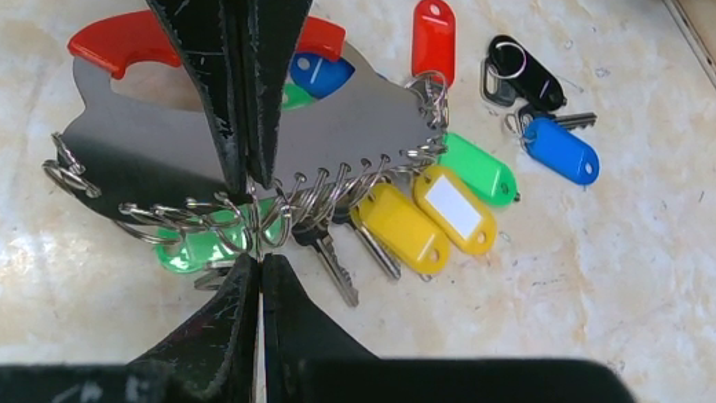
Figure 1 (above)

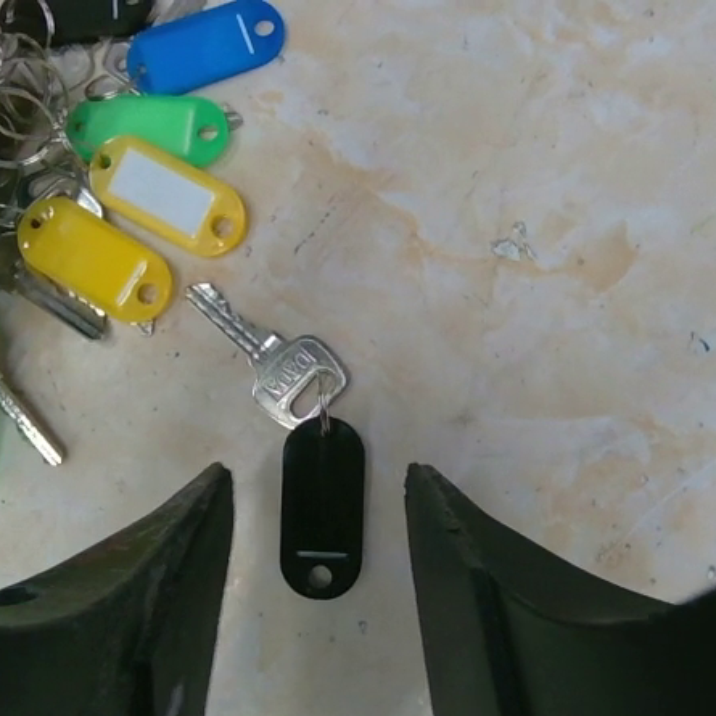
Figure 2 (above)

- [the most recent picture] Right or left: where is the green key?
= left
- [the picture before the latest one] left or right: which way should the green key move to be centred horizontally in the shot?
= left
